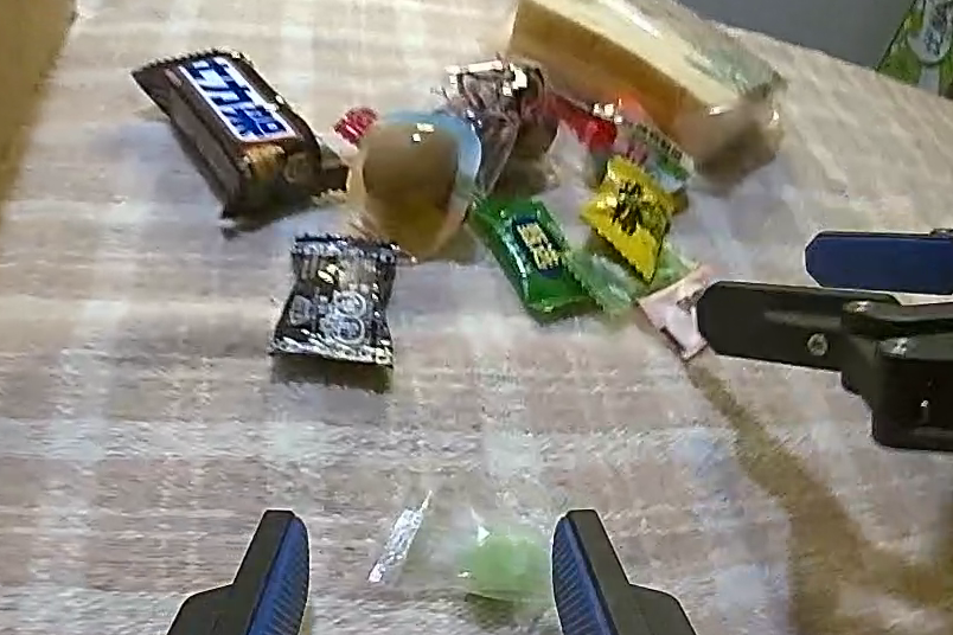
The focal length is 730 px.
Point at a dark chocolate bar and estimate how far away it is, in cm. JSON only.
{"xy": [232, 123], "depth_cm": 19.5}
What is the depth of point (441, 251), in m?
0.205
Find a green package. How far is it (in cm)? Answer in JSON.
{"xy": [935, 24], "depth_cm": 72.2}
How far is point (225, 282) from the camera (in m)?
0.182
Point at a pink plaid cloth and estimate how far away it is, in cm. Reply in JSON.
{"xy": [88, 454], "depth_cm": 14.1}
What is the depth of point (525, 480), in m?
0.159
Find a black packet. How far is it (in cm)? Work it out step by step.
Position in the image: (334, 300)
Edge pixels: (289, 292), (389, 304)
Size in pixels = √((389 - 289)² + (304 - 292)²) = 101 px
Real size ≈ 2.4 cm
Depth = focal length · real size / size in pixels = 730 · 2.4 / 101 = 17.3 cm
